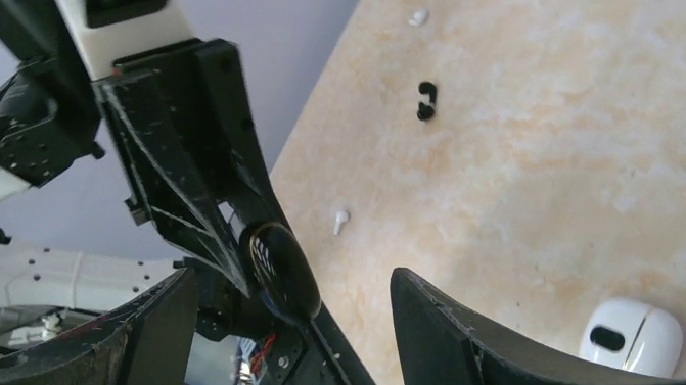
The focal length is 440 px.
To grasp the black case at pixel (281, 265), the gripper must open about 24 millimetres.
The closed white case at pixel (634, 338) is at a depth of 243 millimetres.
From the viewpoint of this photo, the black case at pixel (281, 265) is 203 millimetres away.
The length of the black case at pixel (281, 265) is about 49 millimetres.
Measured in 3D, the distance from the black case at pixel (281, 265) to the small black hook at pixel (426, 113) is 338 millimetres.
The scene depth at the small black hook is 478 millimetres.
